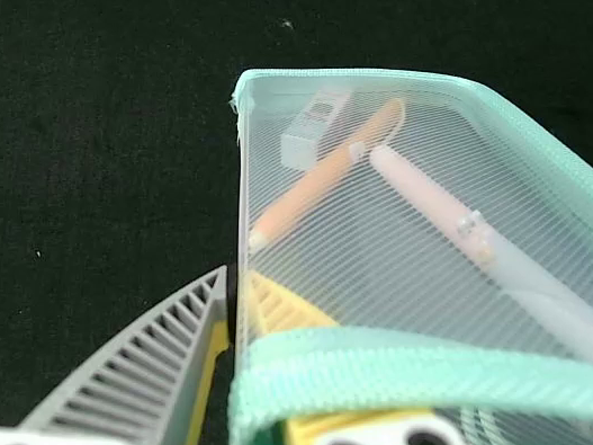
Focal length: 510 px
Prompt: What is the depth value of pixel (7,223)? Report lengths in centimeters.
Response: Approximately 28.3 centimeters.

Prompt: distance pixel (7,223) and pixel (33,361)
Report lengths in centimeters.
Response: Approximately 8.0 centimeters.

Prompt: What's the as-the-crow-flies distance from pixel (190,211) to pixel (509,26)? Report lengths in centimeters.
Response: Approximately 21.8 centimeters.

Prompt: is the camera less than 40 centimeters away from pixel (190,211)
Return a boolean.
Response: True

Prompt: Depth estimate for pixel (533,96), please. Report lengths in centimeters.
Response: Approximately 29.1 centimeters.

Prompt: Which one is less deep in the scene, pixel (50,329) or pixel (509,26)?
Response: Pixel (50,329).

